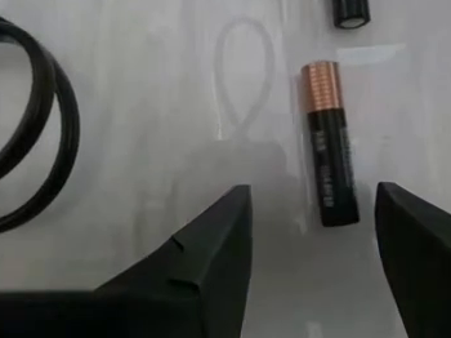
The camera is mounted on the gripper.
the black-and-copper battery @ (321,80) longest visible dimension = 0.05 meters.
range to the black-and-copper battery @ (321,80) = 0.12 meters.
